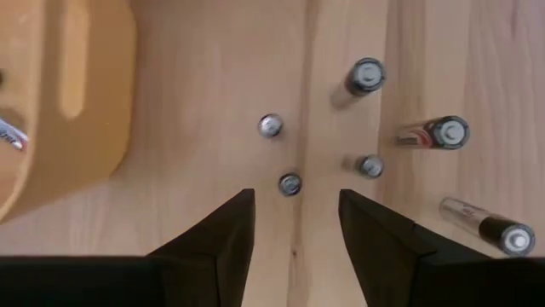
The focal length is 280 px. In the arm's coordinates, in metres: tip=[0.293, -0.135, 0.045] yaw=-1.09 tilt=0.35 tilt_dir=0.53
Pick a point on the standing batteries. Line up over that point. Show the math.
Standing batteries: at (289, 184)
Spot straight below the gripper: (294, 189)
Offset right in the picture ≈ -0.002 m
Offset up in the picture ≈ 0.002 m
Picture right, in the arm's axes = (cos(yaw), sin(yaw)) = (cos(-1.09), sin(-1.09)) = (0.462, -0.887)
Picture up, in the arm's axes = (-sin(yaw), cos(yaw)) = (0.887, 0.462)
Move = offset right × picture right + offset up × picture up = -0.002 × (0.462, -0.887) + 0.002 × (0.887, 0.462) = (0.001, 0.003) m
Goal = tip + move = (0.293, -0.135) + (0.001, 0.003) = (0.294, -0.132) m
Distance to move = √(0.001² + 0.003²) = 0.003 m
Already lined up (within 0.02 m)? 0.003 < 0.02, so yes
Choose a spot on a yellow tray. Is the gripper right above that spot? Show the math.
Yellow tray: at (77, 111)
Spot straight below the gripper: (294, 189)
Offset right in the picture ≈ -0.097 m
Offset up in the picture ≈ 0.038 m
Picture right, in the arm's axes = (cos(yaw), sin(yaw)) = (cos(-1.09), sin(-1.09)) = (0.462, -0.887)
Picture up, in the arm's axes = (-sin(yaw), cos(yaw)) = (0.887, 0.462)
Move = offset right × picture right + offset up × picture up = -0.097 × (0.462, -0.887) + 0.038 × (0.887, 0.462) = (-0.011, 0.104) m
Goal = tip + move = (0.293, -0.135) + (-0.011, 0.104) = (0.282, -0.031) m
Distance to move = √((-0.011)² + 0.104²) = 0.105 m
Lined up (within 0.02 m)? 0.105 ≥ 0.02, so no
